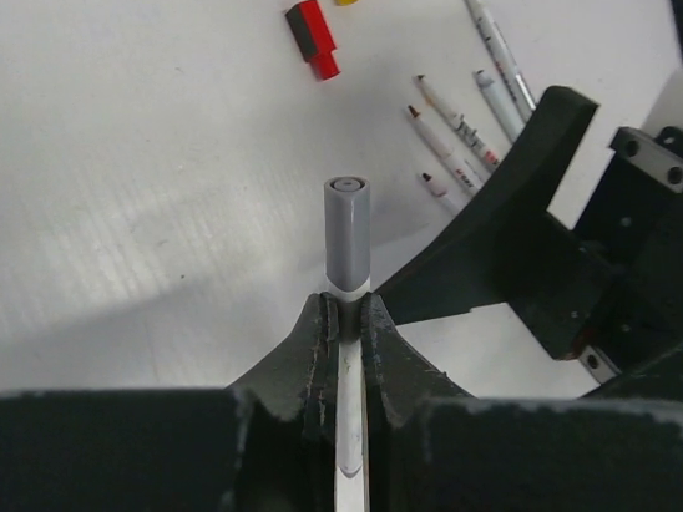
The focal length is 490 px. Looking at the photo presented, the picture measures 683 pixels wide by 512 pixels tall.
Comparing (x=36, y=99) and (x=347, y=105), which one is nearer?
(x=36, y=99)

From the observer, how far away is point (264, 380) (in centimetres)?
8.3

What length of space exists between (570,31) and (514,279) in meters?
0.25

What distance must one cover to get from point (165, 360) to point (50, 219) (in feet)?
0.21

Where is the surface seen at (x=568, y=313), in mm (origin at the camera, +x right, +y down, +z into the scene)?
(92, 23, 196)

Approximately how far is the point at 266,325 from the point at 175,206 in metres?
0.06

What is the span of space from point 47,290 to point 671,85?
226mm

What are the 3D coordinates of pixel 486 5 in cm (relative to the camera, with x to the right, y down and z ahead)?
(9.3, -16.0, 30.5)

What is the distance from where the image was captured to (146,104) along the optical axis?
0.18 meters

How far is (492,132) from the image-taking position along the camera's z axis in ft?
1.00

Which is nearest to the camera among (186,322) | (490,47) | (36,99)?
(36,99)

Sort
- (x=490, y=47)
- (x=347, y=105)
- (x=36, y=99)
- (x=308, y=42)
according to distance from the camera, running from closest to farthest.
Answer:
(x=36, y=99) → (x=308, y=42) → (x=347, y=105) → (x=490, y=47)

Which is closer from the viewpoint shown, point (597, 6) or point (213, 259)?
point (213, 259)

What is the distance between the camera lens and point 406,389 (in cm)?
8.0

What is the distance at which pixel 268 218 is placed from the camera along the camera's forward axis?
0.696 ft

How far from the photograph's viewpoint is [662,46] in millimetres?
468

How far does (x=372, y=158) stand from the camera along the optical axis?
0.25m

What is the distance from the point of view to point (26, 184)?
6.32 inches

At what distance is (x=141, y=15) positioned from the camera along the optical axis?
0.18 meters

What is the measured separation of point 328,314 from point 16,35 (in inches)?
5.43

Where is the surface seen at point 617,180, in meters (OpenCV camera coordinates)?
(0.106, -0.029, 0.184)

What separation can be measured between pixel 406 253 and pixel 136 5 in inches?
6.47

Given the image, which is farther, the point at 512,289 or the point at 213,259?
the point at 512,289
